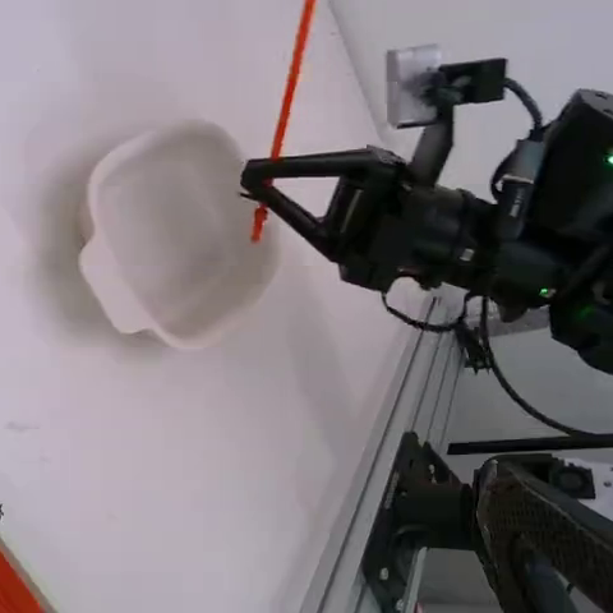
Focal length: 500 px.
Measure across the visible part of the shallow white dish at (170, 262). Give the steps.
True size ≈ 14.9 cm
Opposite edges: (129, 140), (216, 339)
Size in pixels = sqrt((216 - 129)^2 + (339 - 140)^2) = 217 px
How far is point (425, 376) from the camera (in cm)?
70.1
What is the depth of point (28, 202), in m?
0.306
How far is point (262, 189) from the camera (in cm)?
31.1
